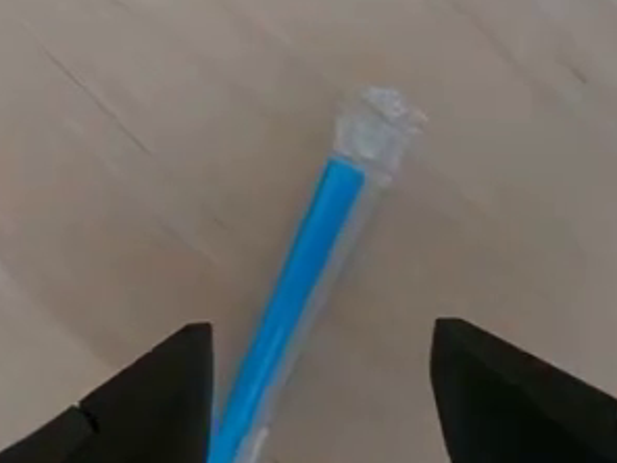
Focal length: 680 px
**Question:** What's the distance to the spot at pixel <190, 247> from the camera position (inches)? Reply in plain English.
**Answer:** The spot at pixel <190, 247> appears at a camera distance of 4.9 inches.

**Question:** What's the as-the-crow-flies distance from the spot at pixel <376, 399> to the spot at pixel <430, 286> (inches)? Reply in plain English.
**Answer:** Going straight from the spot at pixel <376, 399> to the spot at pixel <430, 286> covers 0.9 inches.

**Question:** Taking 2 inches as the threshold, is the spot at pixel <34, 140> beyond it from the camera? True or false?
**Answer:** true

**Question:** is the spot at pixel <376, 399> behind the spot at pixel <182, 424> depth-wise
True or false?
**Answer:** true

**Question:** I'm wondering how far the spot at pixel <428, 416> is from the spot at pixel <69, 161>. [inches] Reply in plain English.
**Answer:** The estimated distance from the spot at pixel <428, 416> to the spot at pixel <69, 161> is 3.3 inches.

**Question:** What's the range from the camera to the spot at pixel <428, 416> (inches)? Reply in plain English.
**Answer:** The distance between the lens and the spot at pixel <428, 416> is 5.1 inches.

